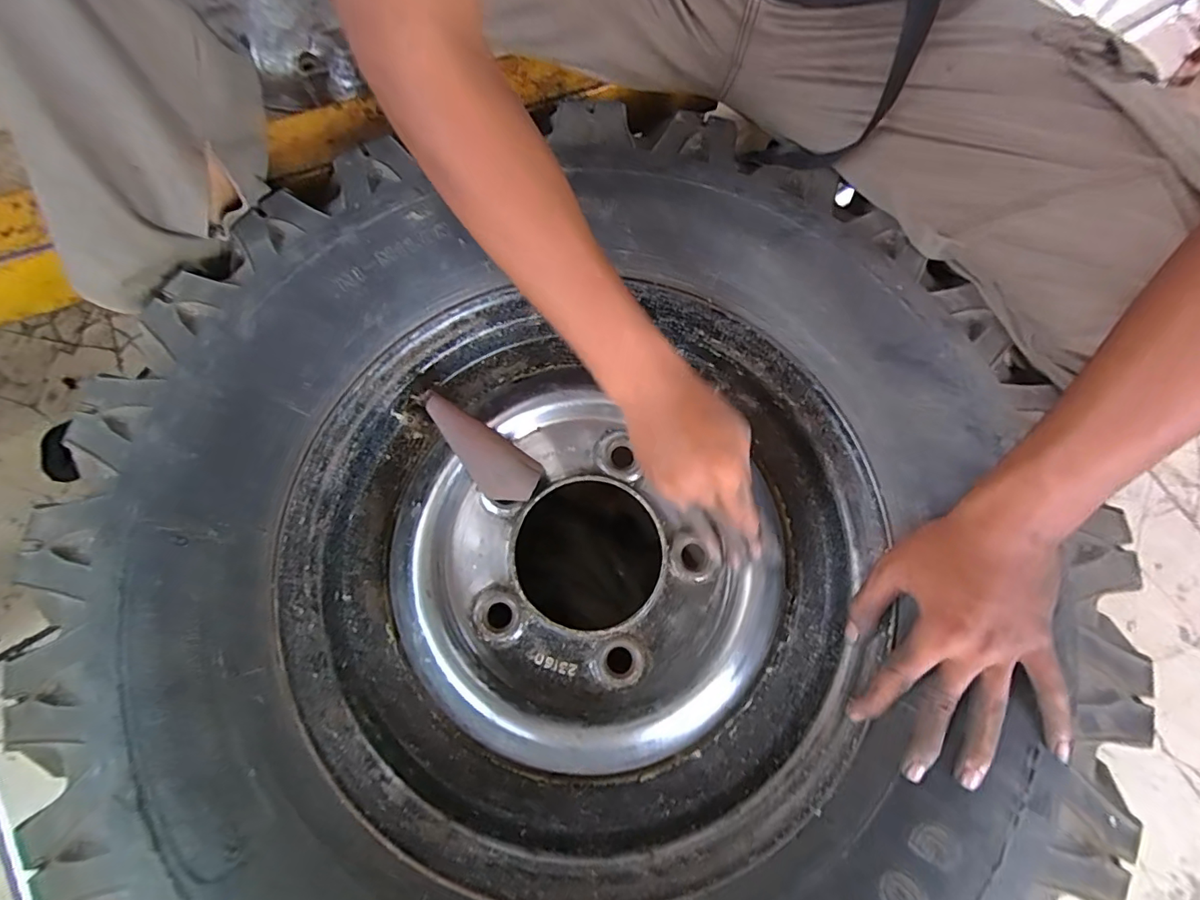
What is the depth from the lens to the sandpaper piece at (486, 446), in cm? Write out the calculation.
Edge pixels: (421, 398), (537, 487)
True size across the line of sight ≈ 11.5 cm
Size in the image = √((537 - 421)² + (487 - 398)²) = 146 px
Focal length ≈ 510 px
Distance = focal length · true size / size in the image = 510 · 11.5 / 146 = 40.2 cm
